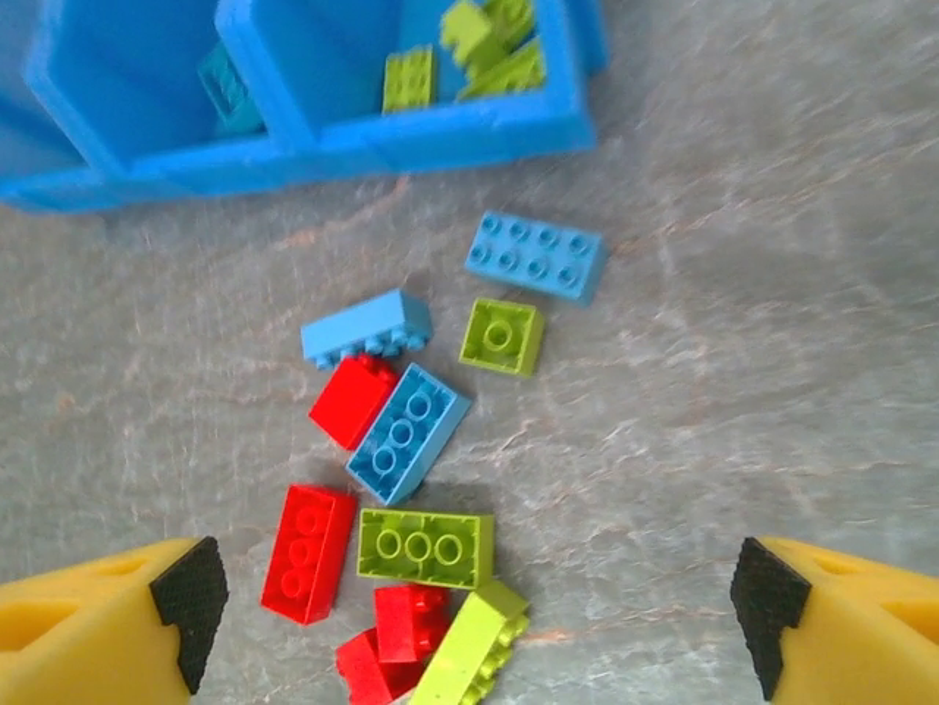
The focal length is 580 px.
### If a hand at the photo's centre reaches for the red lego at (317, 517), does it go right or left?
left

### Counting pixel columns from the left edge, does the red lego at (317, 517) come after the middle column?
no

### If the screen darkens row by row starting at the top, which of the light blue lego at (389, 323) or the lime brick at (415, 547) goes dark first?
the light blue lego

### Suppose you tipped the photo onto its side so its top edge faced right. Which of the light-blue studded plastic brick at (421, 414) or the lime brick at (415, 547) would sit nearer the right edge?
the light-blue studded plastic brick

